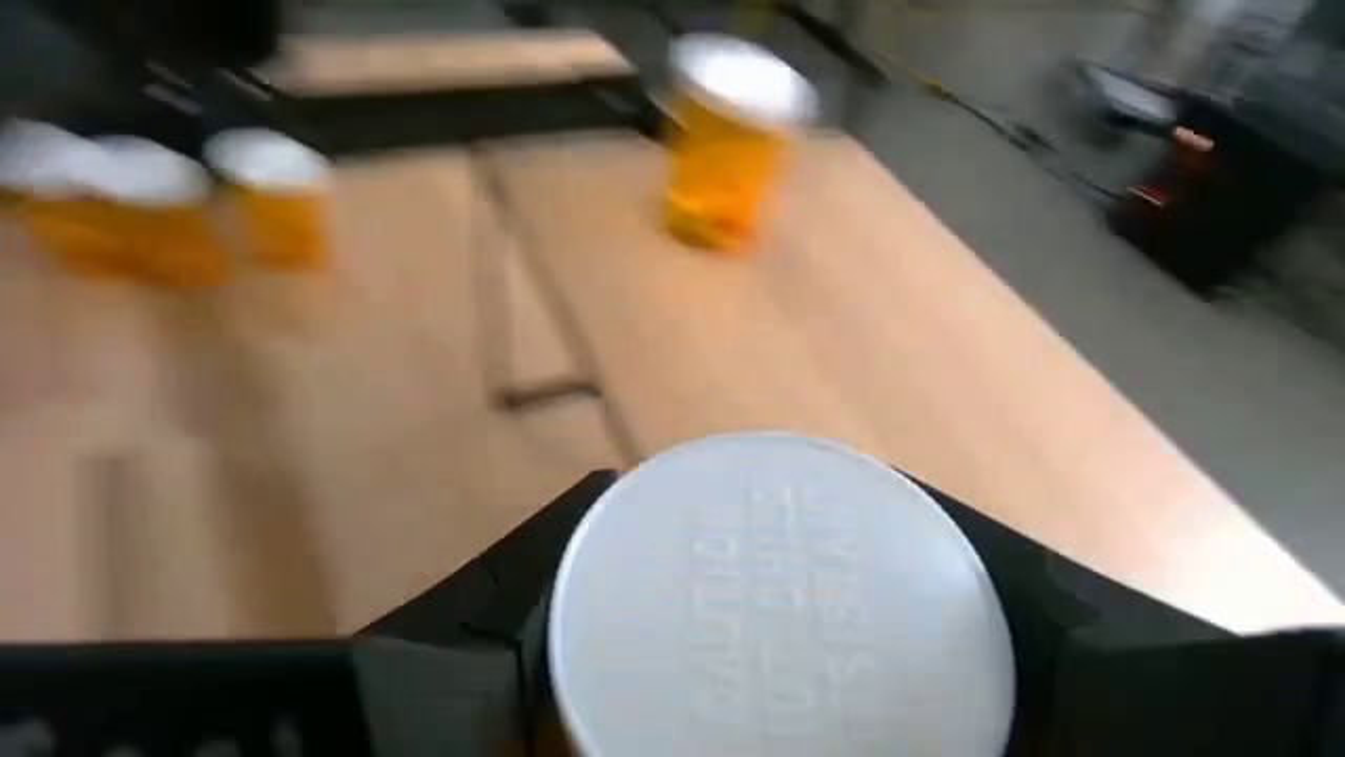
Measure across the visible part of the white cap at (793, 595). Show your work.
Real size ≈ 4.4 cm
Edge pixels: (555, 595), (995, 595)
Size in pixels = 995 - 555 = 440 px
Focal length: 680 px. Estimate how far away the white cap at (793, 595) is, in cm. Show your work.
Depth = focal length · real size / size in pixels = 680 · 4.4 / 440 = 6.8 cm
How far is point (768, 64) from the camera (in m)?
0.249
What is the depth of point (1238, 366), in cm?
199.1
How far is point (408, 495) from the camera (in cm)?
33.2
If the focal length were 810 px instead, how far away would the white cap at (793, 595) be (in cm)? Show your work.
Depth = focal length · real size / size in pixels = 810 · 4.4 / 440 = 8.1 cm
